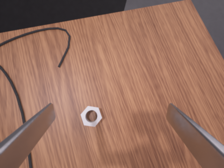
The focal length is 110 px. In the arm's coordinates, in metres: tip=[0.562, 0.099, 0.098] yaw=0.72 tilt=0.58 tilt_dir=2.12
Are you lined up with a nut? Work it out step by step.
Nut: pixel (87, 122)
Going straight down, the gripper lands at: (104, 110)
Gap right in the picture ≈ -0.028 m
Gap up in the picture ≈ -0.020 m
Picture right, in the arm's axes = (cos(yaw), sin(yaw)) = (cos(0.72), sin(0.72)) = (0.752, 0.659)
Picture up, in the arm's axes = (-sin(yaw), cos(yaw)) = (-0.659, 0.752)
Move = gap right · picture right + gap up · picture up = -0.028 · (0.752, 0.659) + (-0.020) · (-0.659, 0.752) = (-0.008, -0.033) m
Goal = tip + move = (0.562, 0.099) + (-0.008, -0.033) = (0.554, 0.066) m
Distance to move = √((-0.008)² + (-0.033)²) = 0.034 m
Lined up (within 0.02 m)? 0.034 ≥ 0.02, so no
